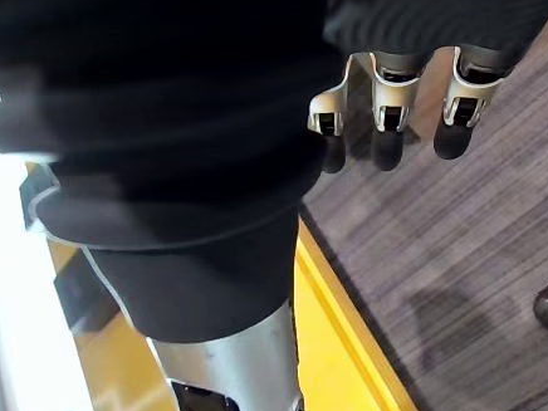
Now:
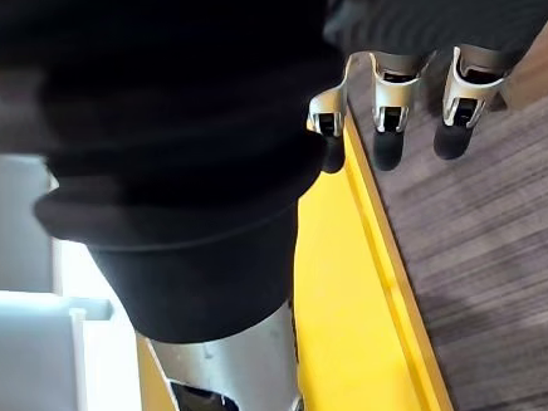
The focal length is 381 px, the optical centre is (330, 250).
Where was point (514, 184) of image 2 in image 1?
[445, 208]
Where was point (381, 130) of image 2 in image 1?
on the gripper
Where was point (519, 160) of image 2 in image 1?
[444, 185]
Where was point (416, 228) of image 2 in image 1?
[367, 268]
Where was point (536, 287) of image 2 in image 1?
[489, 301]
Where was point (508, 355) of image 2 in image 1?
[482, 372]
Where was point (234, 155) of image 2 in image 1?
on the gripper
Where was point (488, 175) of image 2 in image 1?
[419, 204]
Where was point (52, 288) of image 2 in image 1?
out of view
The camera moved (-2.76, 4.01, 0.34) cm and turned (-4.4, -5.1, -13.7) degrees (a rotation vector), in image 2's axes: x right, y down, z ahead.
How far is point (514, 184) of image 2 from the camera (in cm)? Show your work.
In image 1: (445, 208)
Lens distortion: small
Corrected for the turn = (445, 208) rotated by (4.4, 5.1, 13.7) degrees = (495, 210)
Parallax in y = 210 - 184 = 26 px
Pixels from centre = 210 - 250 = -40 px
Depth = (focal length * move down - pixels from centre * move ahead) / parallax = (381 * 4.01 - (-40) * 0.34) / 26 = (1527.81 - (-13.6)) / 26 = 1541.41 / 26 = 59.3 cm
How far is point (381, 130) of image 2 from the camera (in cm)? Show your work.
In image 1: it moves with the camera, so can't triangulate
Estimated depth ~ 18.4 cm
